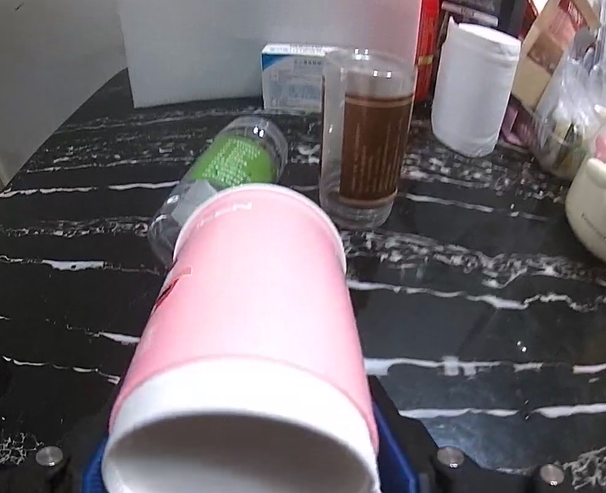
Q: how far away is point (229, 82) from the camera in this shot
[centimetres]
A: In this image, the depth of point (229, 82) is roughly 43.5 cm.
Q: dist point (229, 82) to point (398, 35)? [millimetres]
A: The direct distance between point (229, 82) and point (398, 35) works out to 213 mm.
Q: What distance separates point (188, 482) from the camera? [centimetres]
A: The z-distance from the camera to point (188, 482) is 7.5 cm.
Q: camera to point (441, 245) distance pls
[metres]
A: Point (441, 245) appears at a camera distance of 0.273 m.
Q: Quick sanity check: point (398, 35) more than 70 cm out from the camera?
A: Nope.
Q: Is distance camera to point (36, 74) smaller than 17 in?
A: Nope.
